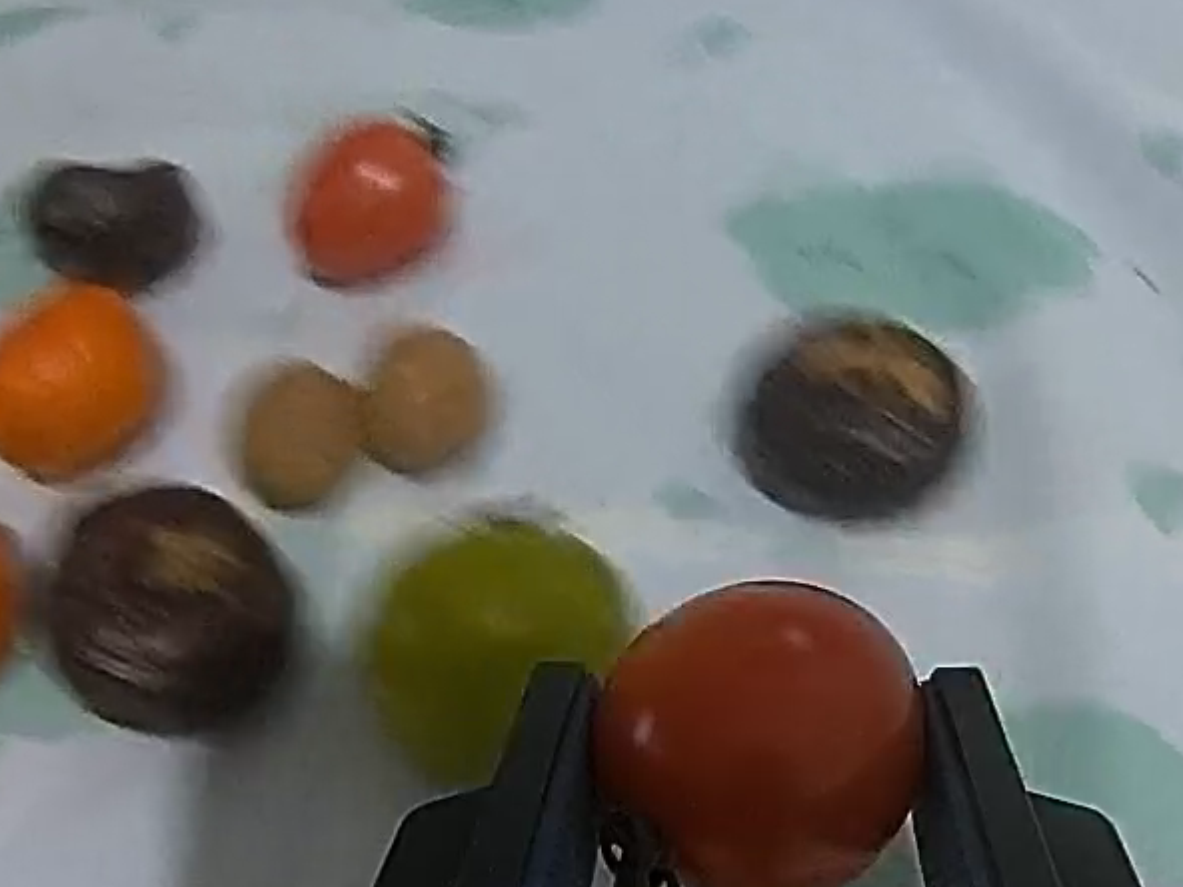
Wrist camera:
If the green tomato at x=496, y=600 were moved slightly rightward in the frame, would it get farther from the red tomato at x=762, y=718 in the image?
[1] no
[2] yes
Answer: 1
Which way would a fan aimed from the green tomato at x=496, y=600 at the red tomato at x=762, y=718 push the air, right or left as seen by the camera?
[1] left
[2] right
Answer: 2
